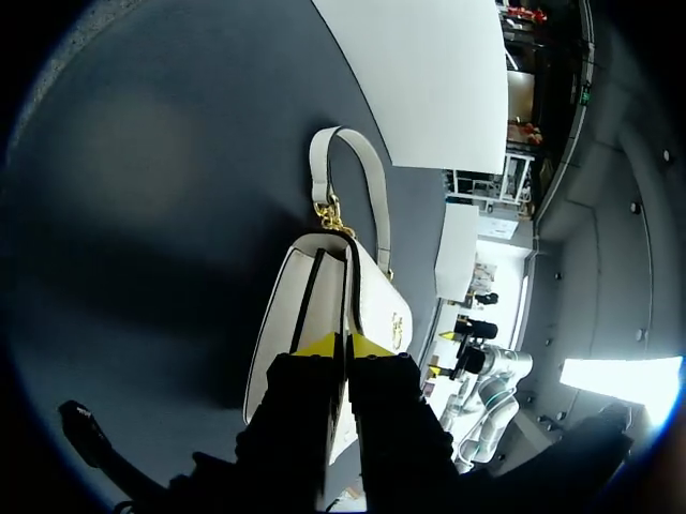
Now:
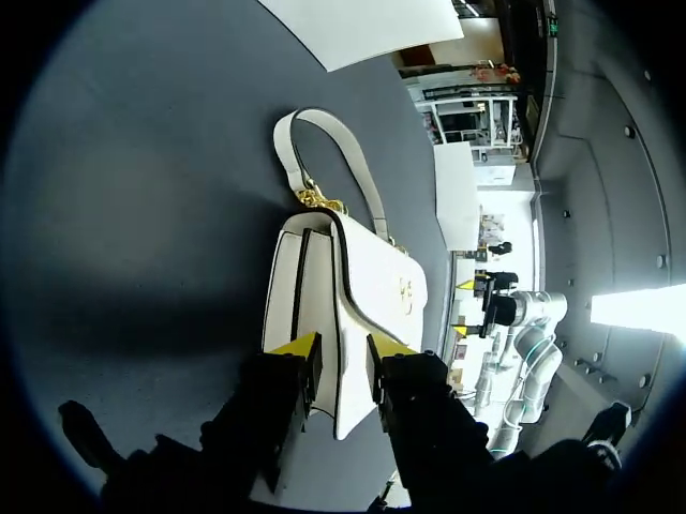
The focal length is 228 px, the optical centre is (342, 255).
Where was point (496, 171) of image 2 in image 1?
[499, 224]
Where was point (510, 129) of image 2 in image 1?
[521, 186]
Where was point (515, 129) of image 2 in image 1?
[525, 187]
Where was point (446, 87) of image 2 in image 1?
hidden
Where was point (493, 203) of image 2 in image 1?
[489, 254]
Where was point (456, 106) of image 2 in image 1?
hidden
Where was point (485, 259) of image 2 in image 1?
[469, 306]
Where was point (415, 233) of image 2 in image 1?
[415, 286]
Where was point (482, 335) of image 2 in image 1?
[452, 378]
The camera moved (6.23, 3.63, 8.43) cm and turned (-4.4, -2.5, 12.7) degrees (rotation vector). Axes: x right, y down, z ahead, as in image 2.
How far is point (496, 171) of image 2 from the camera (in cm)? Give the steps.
Match in image 1: (499, 224)
Lens distortion: too large to triangulate
Depth by eye: about 360.8 cm
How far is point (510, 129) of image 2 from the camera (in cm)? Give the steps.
Match in image 1: (521, 186)
Lens distortion: too large to triangulate
Depth by eye: about 235.0 cm
